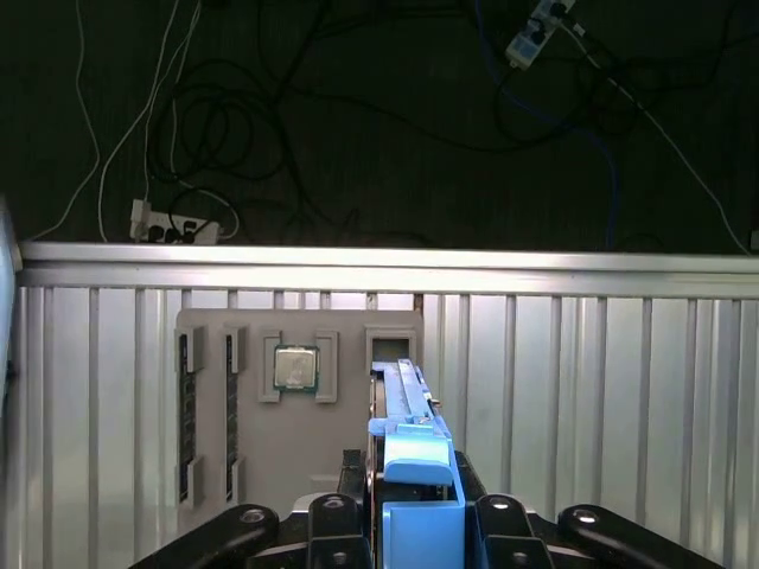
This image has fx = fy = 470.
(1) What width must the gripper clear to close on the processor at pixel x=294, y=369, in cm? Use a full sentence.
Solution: From the image, the width of the processor at pixel x=294, y=369 is estimated at 3.6 cm.
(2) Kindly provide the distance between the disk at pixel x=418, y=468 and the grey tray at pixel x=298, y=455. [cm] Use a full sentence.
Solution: The direct distance between the disk at pixel x=418, y=468 and the grey tray at pixel x=298, y=455 works out to 29.5 cm.
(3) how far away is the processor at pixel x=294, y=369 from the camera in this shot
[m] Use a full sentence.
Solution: The range from the camera to the processor at pixel x=294, y=369 is 0.380 m.
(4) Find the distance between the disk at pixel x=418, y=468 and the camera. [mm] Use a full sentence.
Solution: From the lens, the disk at pixel x=418, y=468 is about 123 mm away.
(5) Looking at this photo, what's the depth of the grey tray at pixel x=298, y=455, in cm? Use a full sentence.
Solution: Measured from the camera, the grey tray at pixel x=298, y=455 is 39.3 cm away.
